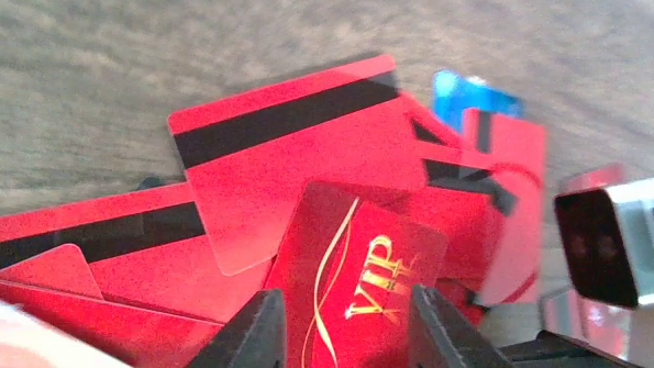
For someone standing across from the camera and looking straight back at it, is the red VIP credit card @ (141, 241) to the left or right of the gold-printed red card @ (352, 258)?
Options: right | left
right
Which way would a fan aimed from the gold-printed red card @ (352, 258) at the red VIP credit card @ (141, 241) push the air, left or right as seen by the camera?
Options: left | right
left
